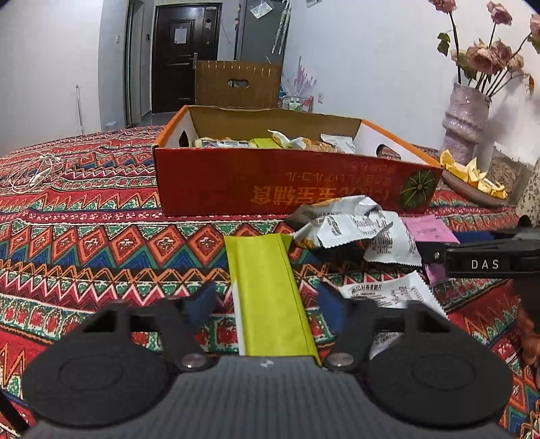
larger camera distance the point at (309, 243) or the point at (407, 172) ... The point at (407, 172).
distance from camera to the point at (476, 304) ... 17 cm.
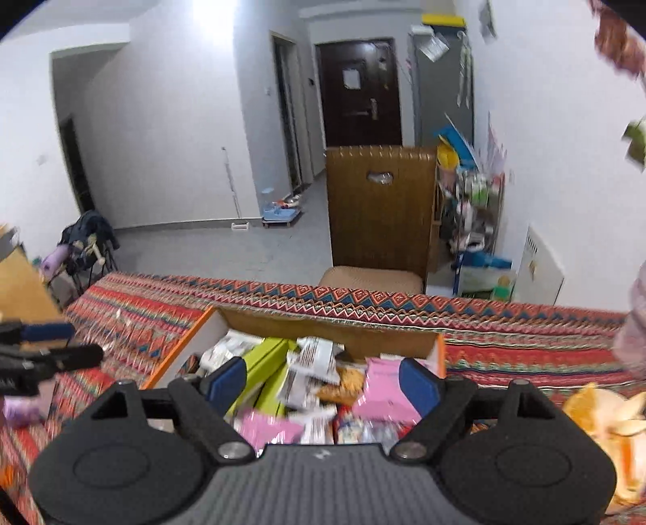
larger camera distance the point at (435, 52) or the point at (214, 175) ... The point at (214, 175).
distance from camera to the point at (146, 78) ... 211 cm.
